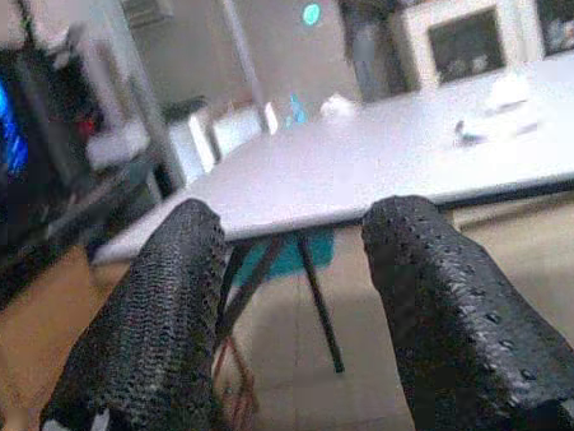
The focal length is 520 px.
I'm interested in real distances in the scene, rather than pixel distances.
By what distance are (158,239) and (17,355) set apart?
0.926 meters

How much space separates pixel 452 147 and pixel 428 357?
2.121 feet

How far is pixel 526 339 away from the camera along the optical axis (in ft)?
0.201

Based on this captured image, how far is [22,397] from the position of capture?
85.8 centimetres

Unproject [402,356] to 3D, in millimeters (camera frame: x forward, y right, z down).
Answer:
(80, 17, 21)

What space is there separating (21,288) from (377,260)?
37.53 inches

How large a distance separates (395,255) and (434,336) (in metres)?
0.018

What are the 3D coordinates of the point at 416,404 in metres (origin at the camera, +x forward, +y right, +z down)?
(0.074, 0.018, 0.026)

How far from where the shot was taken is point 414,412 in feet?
0.257

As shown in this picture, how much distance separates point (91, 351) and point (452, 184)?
0.541m

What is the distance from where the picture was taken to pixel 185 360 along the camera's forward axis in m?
0.061

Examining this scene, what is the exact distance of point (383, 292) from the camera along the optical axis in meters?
0.089

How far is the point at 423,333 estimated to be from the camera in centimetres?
7.2

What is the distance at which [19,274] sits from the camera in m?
0.894

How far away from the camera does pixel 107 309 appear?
0.071 m

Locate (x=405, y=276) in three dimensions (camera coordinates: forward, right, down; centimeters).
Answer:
(8.0, 1.8, 0.9)

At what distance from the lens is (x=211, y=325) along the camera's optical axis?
0.073 metres
